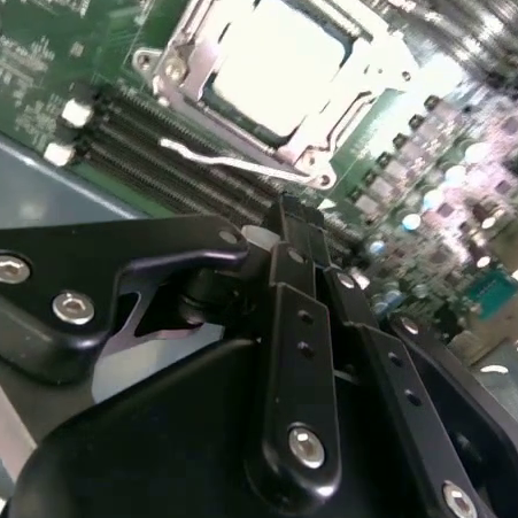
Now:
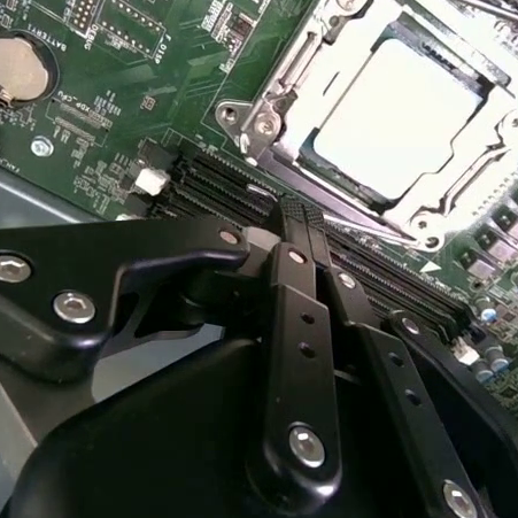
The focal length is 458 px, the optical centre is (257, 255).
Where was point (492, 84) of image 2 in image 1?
[355, 36]
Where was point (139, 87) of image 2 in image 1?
[69, 36]
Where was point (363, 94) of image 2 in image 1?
[250, 43]
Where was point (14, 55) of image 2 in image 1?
out of view
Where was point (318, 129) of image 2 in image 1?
[216, 73]
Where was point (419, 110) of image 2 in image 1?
[298, 58]
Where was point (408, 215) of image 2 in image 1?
[298, 152]
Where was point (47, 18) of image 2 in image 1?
out of view
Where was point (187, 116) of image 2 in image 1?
[110, 62]
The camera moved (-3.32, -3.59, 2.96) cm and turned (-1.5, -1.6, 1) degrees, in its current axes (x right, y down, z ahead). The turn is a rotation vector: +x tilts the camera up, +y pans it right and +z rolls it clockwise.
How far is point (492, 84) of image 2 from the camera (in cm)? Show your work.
Same point in image 1: (355, 36)
Lens distortion: small
Without the rotation = (355, 36) rotated by (1.5, 1.6, -1) degrees = (366, 18)
Disparity in x = 366 - 492 = -126 px
Pixels from centre = 366 - 257 = 109 px
Depth = (focal length · move right - pixels from centre · move ahead) / disparity = (458 · (-3.32) - 109 · 2.96) / (-126) = (-1520.56 - 322.64) / (-126) = -1843.2 / (-126) = 14.6 cm
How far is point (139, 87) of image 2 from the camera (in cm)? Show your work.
Same point in image 1: (69, 36)
Lens distortion: small
Without the rotation = (69, 36) rotated by (1.5, 1.6, -1) degrees = (78, 27)
Disparity in x = 78 - 139 = -61 px
Pixels from centre = 78 - 257 = -179 px
Depth = (focal length · move right - pixels from centre · move ahead) / disparity = (458 · (-3.32) - (-179) · 2.96) / (-61) = (-1520.56 - (-529.84)) / (-61) = -990.72 / (-61) = 16.2 cm
